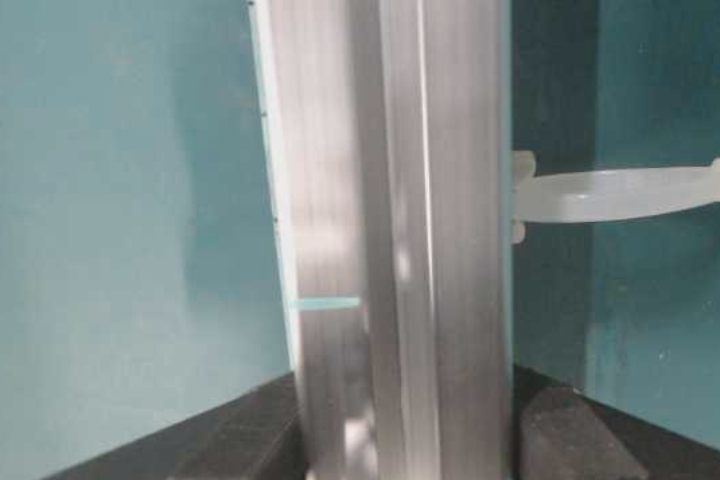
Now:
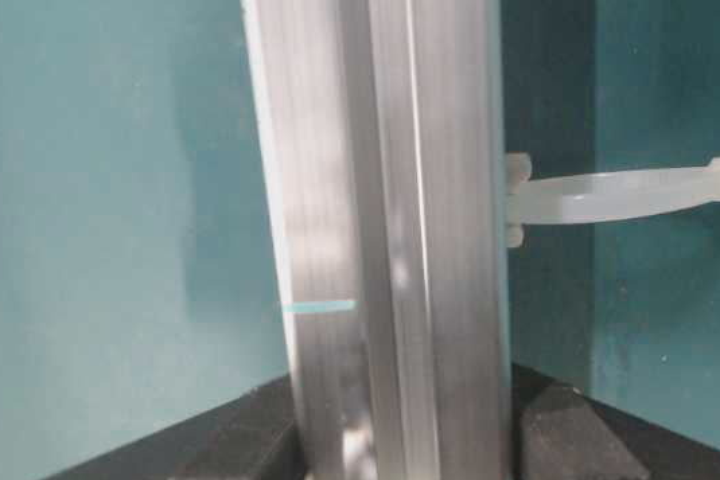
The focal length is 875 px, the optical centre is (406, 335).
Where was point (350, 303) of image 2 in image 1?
[355, 300]
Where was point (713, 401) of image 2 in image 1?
[710, 399]
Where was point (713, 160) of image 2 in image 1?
[716, 161]
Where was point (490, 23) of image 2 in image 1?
[498, 26]
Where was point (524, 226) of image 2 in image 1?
[525, 224]
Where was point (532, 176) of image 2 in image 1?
[536, 174]
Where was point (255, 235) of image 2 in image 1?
[256, 230]
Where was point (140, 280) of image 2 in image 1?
[141, 273]
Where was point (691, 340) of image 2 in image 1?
[688, 339]
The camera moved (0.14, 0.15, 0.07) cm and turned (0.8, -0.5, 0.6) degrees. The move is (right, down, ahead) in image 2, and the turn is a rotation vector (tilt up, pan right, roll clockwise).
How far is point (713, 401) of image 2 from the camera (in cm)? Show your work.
Same point in image 1: (710, 399)
Lens distortion: small
With the camera's turn undone = (710, 399) rotated by (-0.8, 0.5, -0.6) degrees = (720, 408)
Shift in x = 720 - 713 = 7 px, too small to triangulate
Depth by eye ≈ 18.6 cm
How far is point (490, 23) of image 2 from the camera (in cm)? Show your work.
Same point in image 1: (498, 26)
Lens distortion: small
With the camera's turn undone = (498, 26) rotated by (-0.8, 0.5, -0.6) degrees = (502, 38)
Shift in y = 38 - 23 = 15 px
Pixels from centre = 38 - 335 = -297 px
Depth = (focal length * move down - pixels from centre * move ahead) / shift = (875 * 0.15 - (-297) * 0.07) / 15 = (131.25 - (-20.79)) / 15 = 152.04 / 15 = 10.1 cm
